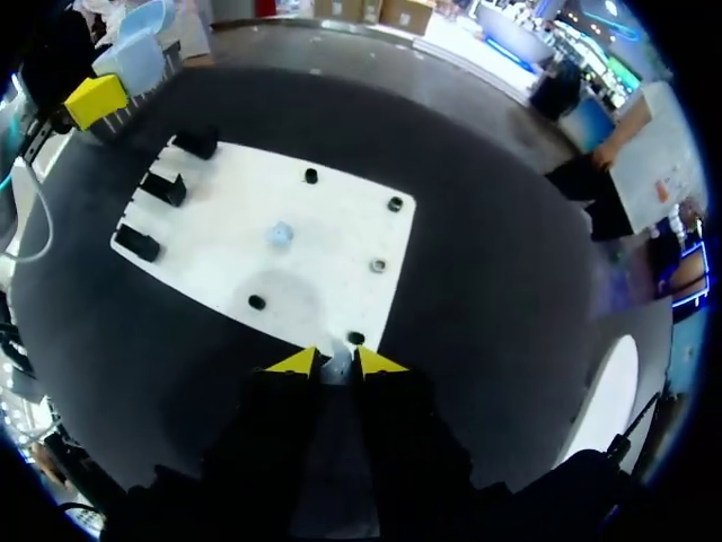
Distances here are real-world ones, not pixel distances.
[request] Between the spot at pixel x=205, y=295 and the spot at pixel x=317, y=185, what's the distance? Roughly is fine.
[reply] 14 cm
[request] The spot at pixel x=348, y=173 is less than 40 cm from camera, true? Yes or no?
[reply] yes
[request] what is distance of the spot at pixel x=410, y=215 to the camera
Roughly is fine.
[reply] 21 cm
